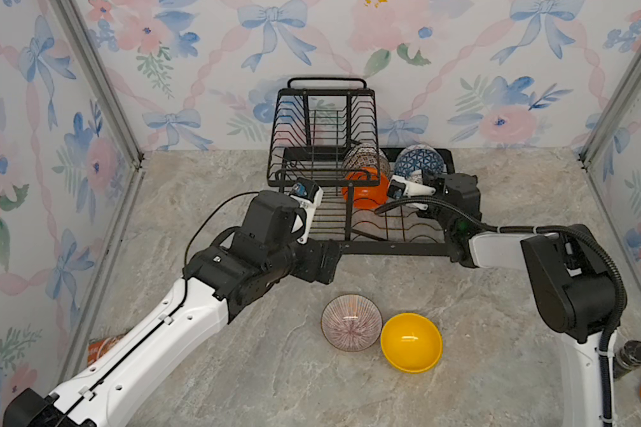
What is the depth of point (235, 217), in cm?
110.6
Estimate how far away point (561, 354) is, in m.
0.633
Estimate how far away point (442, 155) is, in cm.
111.3
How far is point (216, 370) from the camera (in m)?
0.880
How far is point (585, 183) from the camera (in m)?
1.176
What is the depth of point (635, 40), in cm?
101.9
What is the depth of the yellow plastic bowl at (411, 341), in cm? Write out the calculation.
Opposite edges: (380, 341), (442, 341)
Actual span ≈ 11.5 cm
Span in the image = 442 - 380 = 62 px
Focal length ≈ 470 px
Depth = focal length × actual span / span in the image = 470 × 11.5 / 62 = 87.2 cm
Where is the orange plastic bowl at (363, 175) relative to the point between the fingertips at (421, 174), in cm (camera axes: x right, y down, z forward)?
-14.4, 1.7, -22.3
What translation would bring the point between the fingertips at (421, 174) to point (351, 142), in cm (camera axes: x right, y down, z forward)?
-15.5, -8.2, 7.2
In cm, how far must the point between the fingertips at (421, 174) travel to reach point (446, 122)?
21.7
